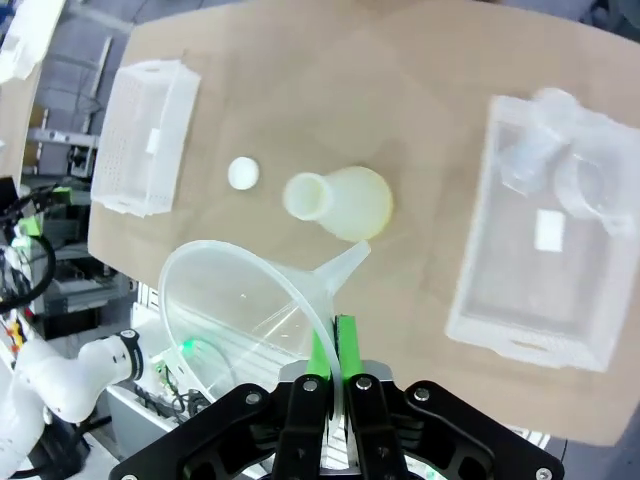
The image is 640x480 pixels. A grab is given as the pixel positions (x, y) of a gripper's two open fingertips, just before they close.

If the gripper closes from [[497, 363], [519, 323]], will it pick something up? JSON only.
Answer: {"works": true}

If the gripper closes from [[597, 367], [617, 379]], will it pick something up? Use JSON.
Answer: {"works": false, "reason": "finger_hits_object"}

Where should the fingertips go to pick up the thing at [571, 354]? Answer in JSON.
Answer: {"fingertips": [[517, 364], [531, 332]]}

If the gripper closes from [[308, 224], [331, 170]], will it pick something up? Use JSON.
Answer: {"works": true}

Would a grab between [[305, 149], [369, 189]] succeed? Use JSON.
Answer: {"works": false, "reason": "slips"}

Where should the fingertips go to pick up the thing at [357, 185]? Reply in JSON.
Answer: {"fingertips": [[307, 229], [338, 168]]}

